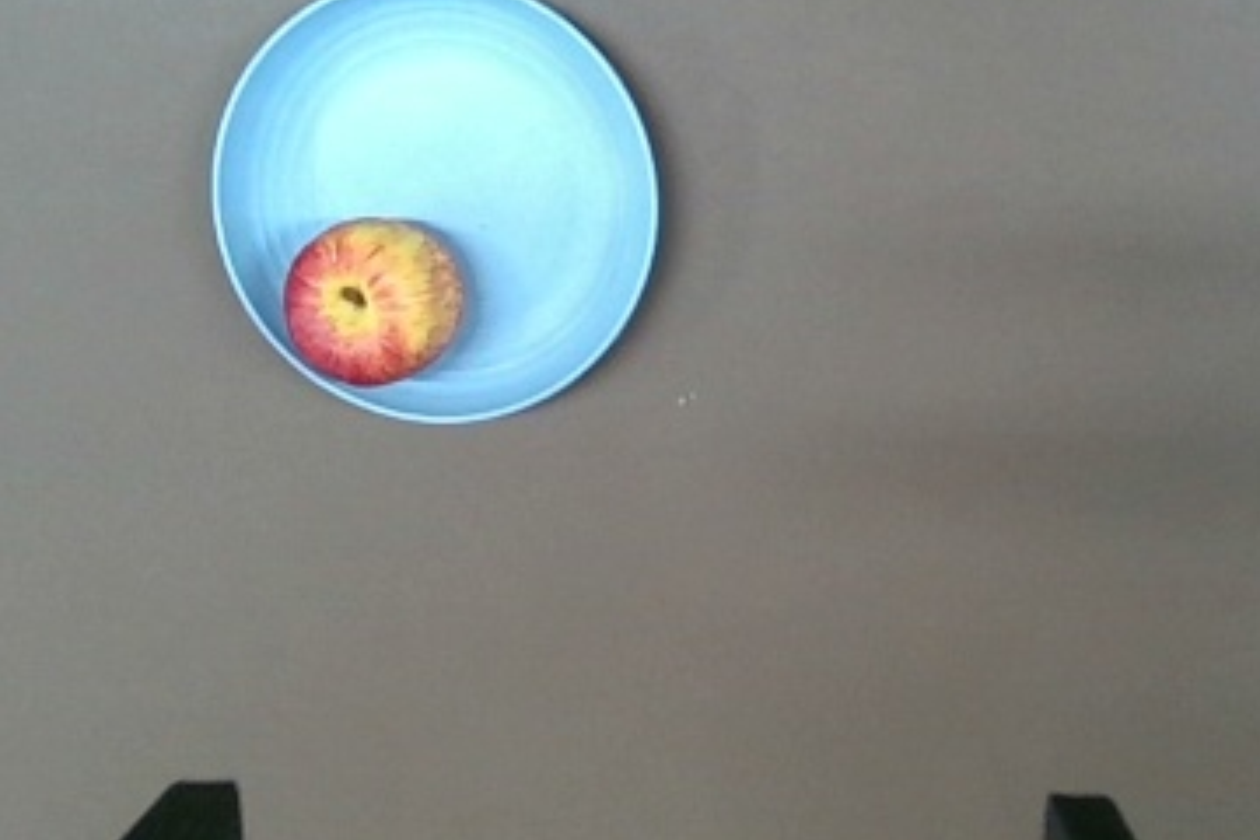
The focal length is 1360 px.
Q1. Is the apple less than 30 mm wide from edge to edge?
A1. no

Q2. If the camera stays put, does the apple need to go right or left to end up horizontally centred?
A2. right

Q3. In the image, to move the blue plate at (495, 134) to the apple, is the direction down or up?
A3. down

